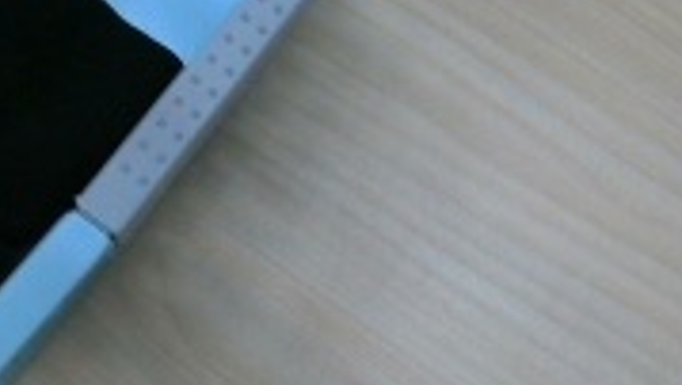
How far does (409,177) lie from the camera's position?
0.265 metres

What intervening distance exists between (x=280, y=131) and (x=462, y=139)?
0.189ft

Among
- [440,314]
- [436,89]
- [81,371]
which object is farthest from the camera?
[436,89]

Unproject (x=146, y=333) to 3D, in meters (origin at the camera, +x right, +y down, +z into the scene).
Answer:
(-0.057, 0.041, 0.234)

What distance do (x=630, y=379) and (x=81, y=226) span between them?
0.570 ft

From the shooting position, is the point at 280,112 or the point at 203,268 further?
the point at 280,112

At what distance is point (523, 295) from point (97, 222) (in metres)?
0.145

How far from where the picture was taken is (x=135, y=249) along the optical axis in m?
0.241

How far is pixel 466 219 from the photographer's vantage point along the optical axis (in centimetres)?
26.3

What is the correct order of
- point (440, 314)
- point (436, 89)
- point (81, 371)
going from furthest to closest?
point (436, 89), point (440, 314), point (81, 371)

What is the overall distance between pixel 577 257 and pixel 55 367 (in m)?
0.160

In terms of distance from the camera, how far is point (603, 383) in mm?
253

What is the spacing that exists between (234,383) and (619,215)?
0.130m

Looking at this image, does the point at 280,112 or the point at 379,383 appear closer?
the point at 379,383

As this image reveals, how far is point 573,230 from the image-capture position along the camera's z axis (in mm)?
268

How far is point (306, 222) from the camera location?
25.4cm

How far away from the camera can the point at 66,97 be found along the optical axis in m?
0.226

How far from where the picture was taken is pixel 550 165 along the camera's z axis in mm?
274

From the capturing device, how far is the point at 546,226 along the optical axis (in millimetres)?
267

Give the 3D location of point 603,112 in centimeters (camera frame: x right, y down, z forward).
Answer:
(8.2, -2.4, 28.4)

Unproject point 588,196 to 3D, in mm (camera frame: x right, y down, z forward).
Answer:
(75, 2, 273)

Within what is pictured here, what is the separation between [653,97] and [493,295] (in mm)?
87
